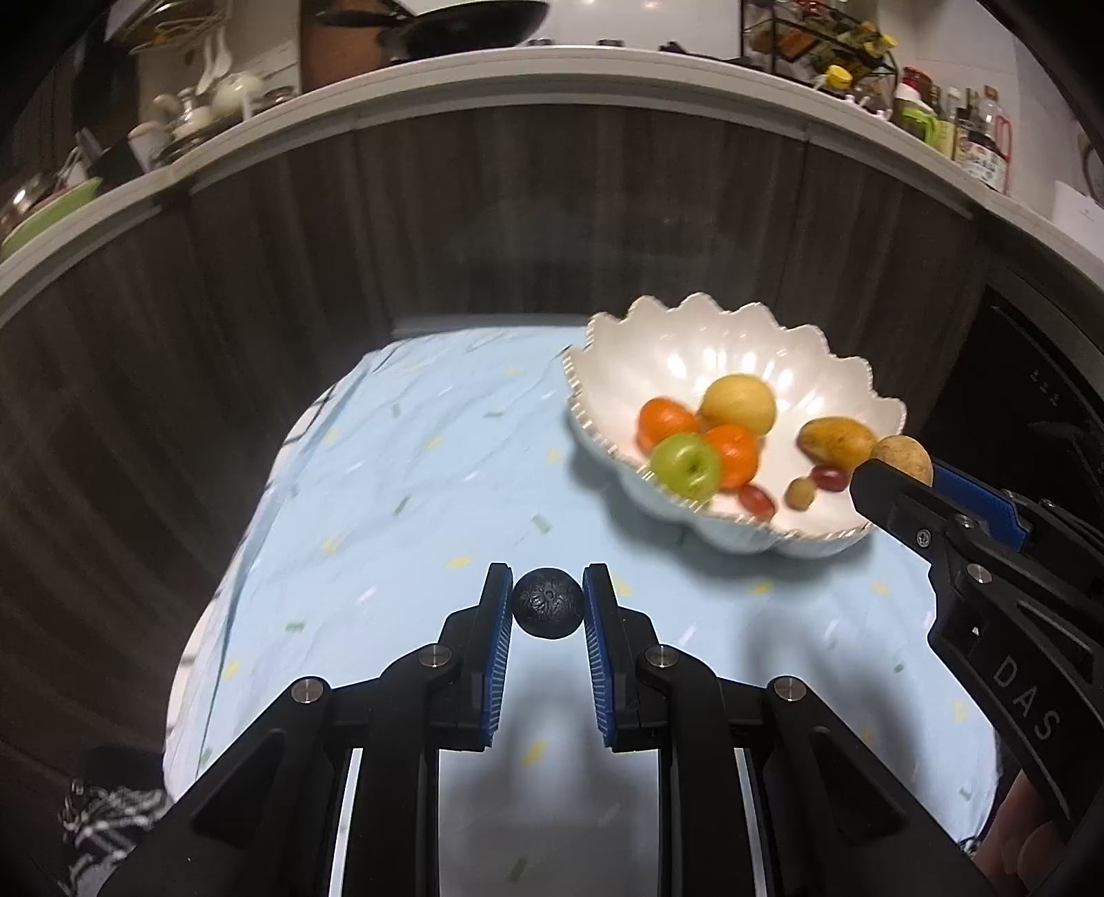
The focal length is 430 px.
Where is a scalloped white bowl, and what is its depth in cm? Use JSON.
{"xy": [697, 345], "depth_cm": 37.6}
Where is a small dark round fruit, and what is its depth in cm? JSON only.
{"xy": [549, 602], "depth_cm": 11.3}
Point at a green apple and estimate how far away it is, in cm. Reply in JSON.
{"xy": [685, 466], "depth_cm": 24.8}
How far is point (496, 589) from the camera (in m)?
0.107
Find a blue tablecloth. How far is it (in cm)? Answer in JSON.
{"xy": [387, 497], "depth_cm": 29.1}
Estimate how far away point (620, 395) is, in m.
0.342
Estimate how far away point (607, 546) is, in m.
0.266
